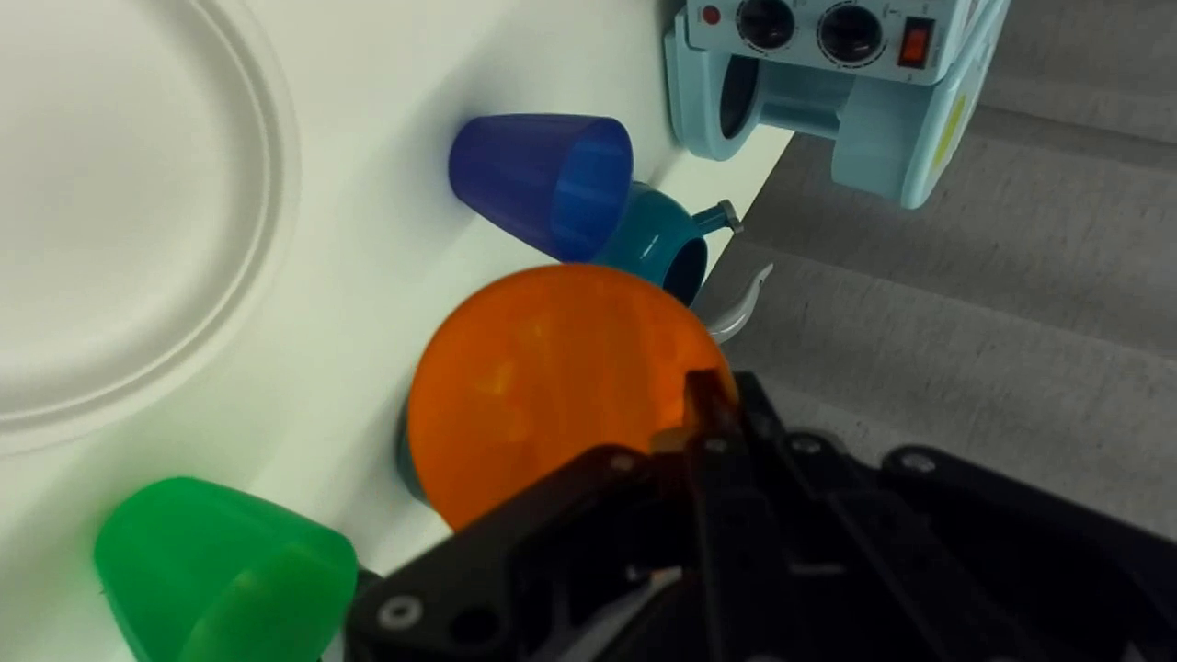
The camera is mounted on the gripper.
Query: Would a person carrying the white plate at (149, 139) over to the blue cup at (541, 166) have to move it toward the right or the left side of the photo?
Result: right
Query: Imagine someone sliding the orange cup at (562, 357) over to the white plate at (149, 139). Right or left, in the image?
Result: left
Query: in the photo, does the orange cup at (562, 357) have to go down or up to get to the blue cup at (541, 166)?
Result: up
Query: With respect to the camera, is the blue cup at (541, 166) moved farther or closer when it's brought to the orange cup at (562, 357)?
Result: closer
